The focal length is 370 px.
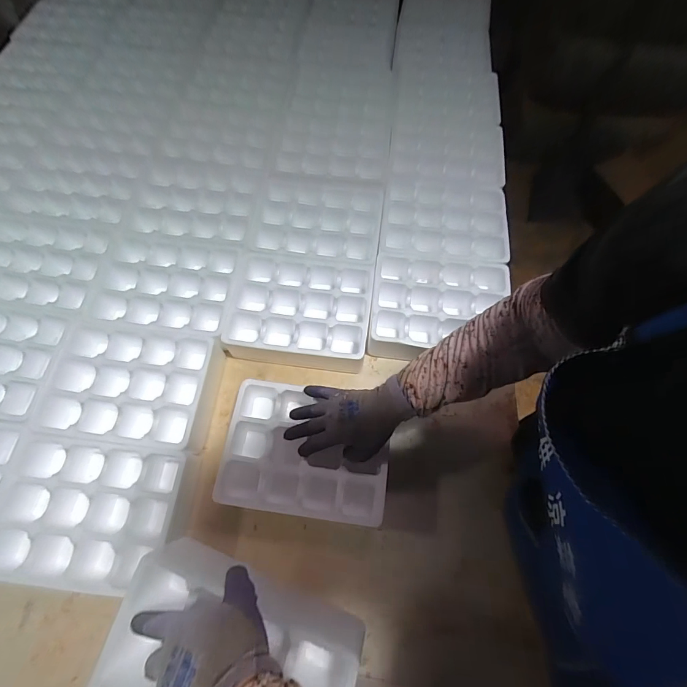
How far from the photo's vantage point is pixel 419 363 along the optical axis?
1.579 feet

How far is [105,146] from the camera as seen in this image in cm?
87.5

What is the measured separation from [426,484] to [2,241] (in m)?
0.928

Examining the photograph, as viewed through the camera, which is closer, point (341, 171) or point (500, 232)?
point (500, 232)

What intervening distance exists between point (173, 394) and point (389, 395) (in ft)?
1.147

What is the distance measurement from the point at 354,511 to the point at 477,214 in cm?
60.7

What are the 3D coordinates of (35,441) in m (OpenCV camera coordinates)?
(-0.470, 0.149, 0.562)

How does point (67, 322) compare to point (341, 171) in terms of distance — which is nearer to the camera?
point (67, 322)

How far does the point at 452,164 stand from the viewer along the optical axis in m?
0.799

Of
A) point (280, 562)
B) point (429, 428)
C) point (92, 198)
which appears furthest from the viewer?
point (92, 198)

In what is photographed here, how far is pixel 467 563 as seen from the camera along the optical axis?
1.862 feet

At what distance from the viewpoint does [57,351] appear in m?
0.625

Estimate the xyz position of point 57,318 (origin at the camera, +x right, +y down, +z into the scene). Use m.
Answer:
(-0.506, -0.045, 0.652)

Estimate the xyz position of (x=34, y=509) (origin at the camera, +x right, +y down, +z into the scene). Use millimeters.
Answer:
(-439, 235, 522)

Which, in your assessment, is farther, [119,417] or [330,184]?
[330,184]

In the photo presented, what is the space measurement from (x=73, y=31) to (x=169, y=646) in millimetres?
1686

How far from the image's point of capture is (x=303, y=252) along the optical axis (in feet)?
2.368

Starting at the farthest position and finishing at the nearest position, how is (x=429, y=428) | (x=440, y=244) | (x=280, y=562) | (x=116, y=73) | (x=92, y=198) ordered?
(x=116, y=73) → (x=92, y=198) → (x=440, y=244) → (x=429, y=428) → (x=280, y=562)

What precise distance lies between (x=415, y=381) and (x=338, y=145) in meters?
0.637

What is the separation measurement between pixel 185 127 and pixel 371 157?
0.470m

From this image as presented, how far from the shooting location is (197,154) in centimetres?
83.8

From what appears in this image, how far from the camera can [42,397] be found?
1.929 feet

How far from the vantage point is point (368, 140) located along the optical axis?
85.3 cm
